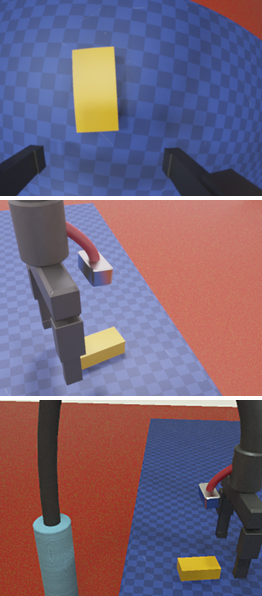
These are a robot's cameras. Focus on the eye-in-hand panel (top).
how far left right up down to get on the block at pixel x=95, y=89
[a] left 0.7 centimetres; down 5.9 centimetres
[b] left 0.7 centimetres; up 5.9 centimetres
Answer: [b] left 0.7 centimetres; up 5.9 centimetres
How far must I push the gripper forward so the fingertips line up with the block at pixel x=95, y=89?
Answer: 1.5 centimetres
